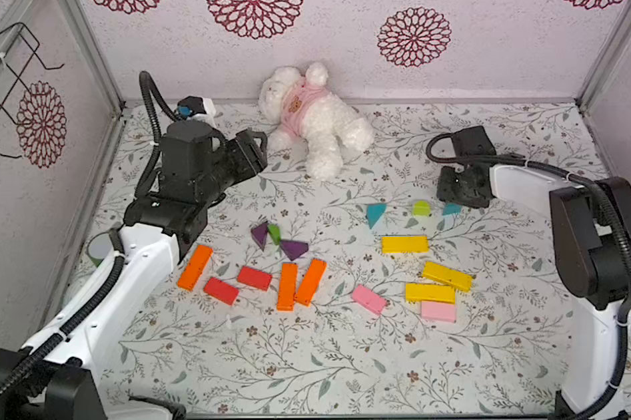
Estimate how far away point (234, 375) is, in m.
0.83
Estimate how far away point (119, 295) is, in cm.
48.8
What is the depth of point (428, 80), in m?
1.25
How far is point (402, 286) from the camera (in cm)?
93.9
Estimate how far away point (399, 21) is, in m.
1.11
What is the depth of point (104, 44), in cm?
114.2
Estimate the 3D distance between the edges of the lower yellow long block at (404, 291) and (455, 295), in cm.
9.3
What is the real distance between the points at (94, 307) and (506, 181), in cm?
56.3
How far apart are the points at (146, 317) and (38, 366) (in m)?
0.51
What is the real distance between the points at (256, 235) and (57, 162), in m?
0.45
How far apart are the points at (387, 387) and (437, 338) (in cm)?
12.4
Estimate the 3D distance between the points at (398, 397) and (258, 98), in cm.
70.3
